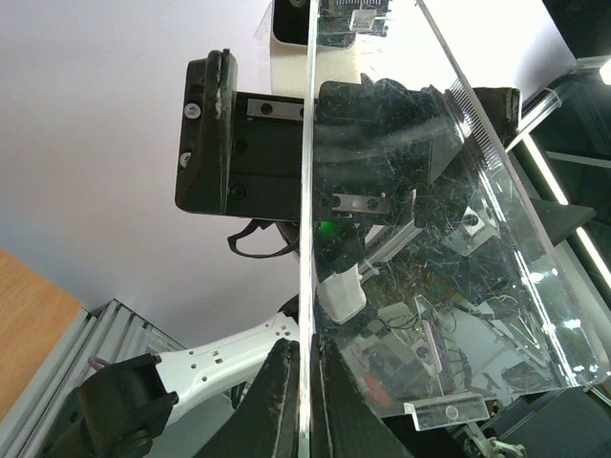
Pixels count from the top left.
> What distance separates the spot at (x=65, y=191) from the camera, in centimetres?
59.3cm
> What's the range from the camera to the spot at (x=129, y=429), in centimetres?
33.8cm
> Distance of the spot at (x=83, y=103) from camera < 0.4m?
no
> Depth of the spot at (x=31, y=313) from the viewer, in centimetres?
51.4cm
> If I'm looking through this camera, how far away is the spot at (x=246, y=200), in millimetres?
178mm
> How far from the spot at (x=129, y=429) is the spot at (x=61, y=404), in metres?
0.182m
